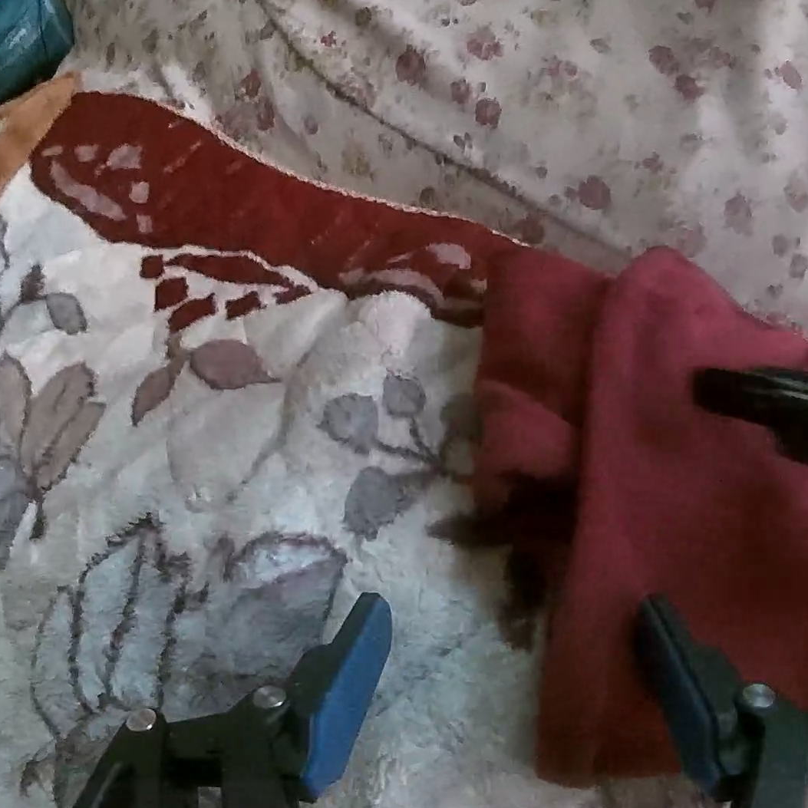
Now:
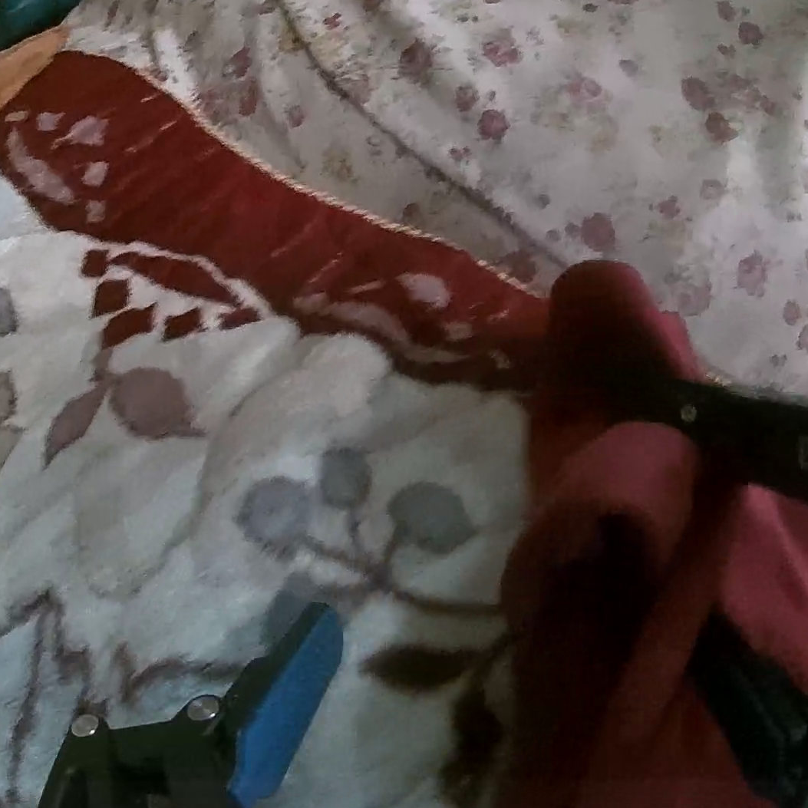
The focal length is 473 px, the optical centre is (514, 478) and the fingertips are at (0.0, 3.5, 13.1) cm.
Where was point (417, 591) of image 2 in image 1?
[469, 475]
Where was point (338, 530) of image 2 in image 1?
[401, 433]
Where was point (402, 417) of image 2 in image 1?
[444, 350]
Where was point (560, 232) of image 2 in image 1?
[561, 197]
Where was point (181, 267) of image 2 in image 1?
[231, 262]
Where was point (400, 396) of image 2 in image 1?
[440, 335]
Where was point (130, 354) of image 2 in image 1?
[199, 333]
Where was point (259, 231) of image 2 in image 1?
[296, 225]
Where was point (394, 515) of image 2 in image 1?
[446, 420]
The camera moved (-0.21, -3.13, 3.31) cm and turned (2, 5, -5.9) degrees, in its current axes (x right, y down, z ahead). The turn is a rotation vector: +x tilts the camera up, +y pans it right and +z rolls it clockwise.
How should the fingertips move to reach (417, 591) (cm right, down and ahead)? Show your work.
Match in image 1: (469, 475)
Lens distortion: small
Corrected for the turn = (469, 475) rotated by (-2, -5, 5.9) degrees = (427, 485)
Shift in y = 485 - 591 = -106 px
Pixels from centre = 485 - 478 = 7 px
Depth = (focal length × move down - pixels from centre × move ahead) / shift = (473 × (-3.13) - 7 × 3.31) / (-106) = (-1480.49 - 23.17) / (-106) = -1503.66 / (-106) = 14.2 cm
Right of the camera = (x - centre x) × depth / focal length = (417 - 514) × 14.2 / 473 = -2.9 cm
Down from the camera = (y - centre y) × depth / focal length = (591 - 478) × 14.2 / 473 = 3.4 cm
From the fingertips = (right, down, depth) - fingertips = (-2.9, 3.4, 14.2) - (0.0, 3.5, 13.1) = (-2.9, -0.1, 1.1) cm
Between the fingers? maybe
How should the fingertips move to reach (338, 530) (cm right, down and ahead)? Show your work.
Match in image 1: (401, 433)
Lens distortion: small
Corrected for the turn = (401, 433) rotated by (-2, -5, 5.9) degrees = (361, 435)
Shift in y = 435 - 530 = -95 px
Pixels from centre = 435 - 478 = -43 px
Depth = (focal length × move down - pixels from centre × move ahead) / shift = (473 × (-3.13) - (-43) × 3.31) / (-95) = (-1480.49 - (-142.33)) / (-95) = -1338.16 / (-95) = 14.1 cm
Right of the camera ≈ -5.6 cm
Down from the camera ≈ 1.6 cm
From the fingertips = (right, down, depth) - fingertips = (-5.6, 1.6, 14.1) - (0.0, 3.5, 13.1) = (-5.6, -1.9, 1.0) cm
Between the fingers? no
